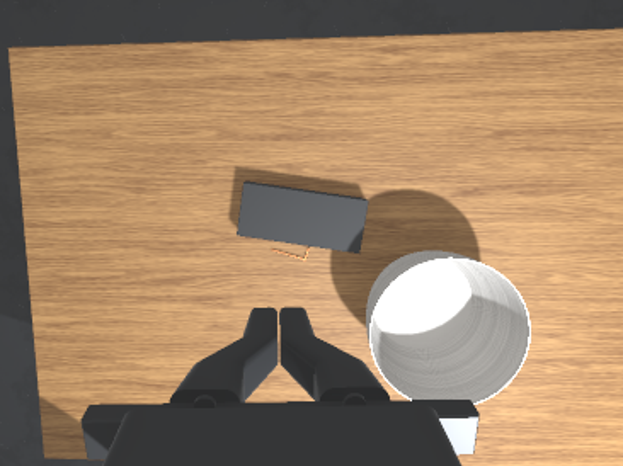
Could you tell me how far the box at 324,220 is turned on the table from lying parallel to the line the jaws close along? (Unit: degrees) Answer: 9 degrees
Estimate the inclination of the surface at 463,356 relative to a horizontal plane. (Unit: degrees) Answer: 76 degrees
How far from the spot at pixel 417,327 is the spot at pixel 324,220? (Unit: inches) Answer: 7.0 in
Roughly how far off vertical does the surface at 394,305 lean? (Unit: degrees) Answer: 90 degrees
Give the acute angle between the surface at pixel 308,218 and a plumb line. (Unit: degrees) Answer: 90 degrees
